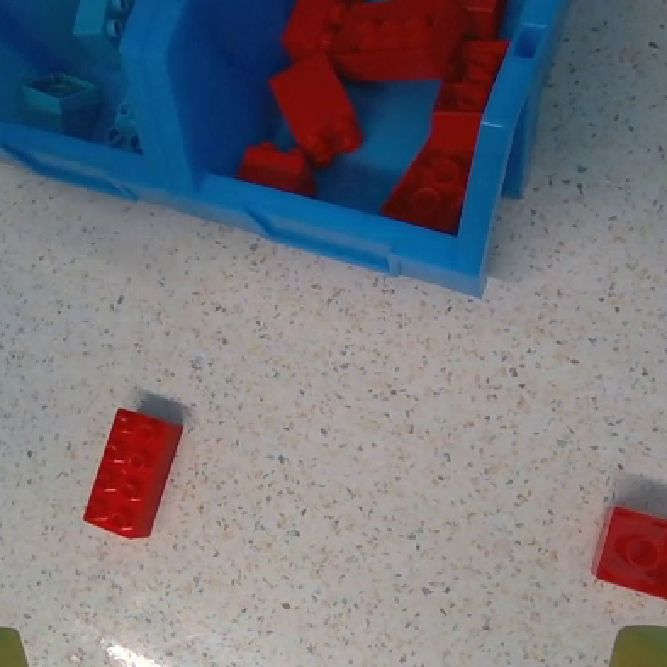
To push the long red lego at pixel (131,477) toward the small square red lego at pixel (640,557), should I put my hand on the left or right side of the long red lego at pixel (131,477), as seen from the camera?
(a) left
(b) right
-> a
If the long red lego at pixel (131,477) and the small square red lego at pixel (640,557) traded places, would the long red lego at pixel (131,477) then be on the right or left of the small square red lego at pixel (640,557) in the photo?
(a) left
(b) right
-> b
